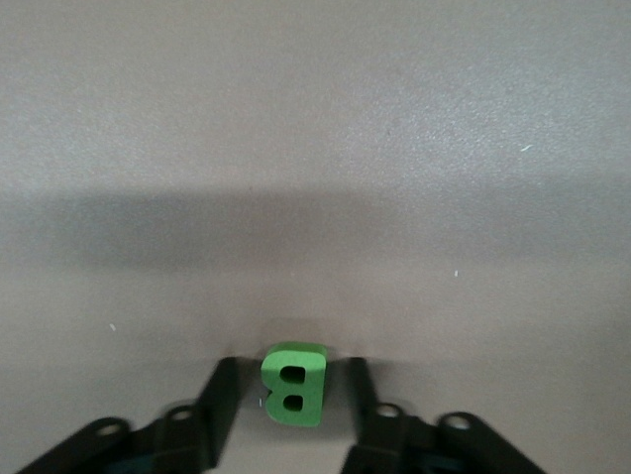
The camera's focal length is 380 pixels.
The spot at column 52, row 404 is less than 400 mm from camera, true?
Yep
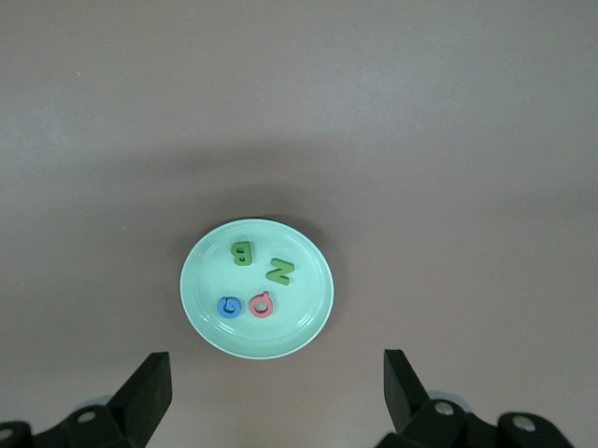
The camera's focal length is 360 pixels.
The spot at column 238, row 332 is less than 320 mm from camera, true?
Nope
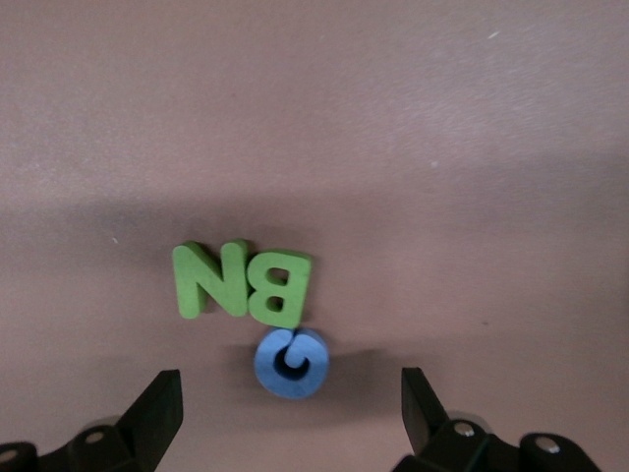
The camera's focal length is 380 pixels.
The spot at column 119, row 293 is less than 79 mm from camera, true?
Nope
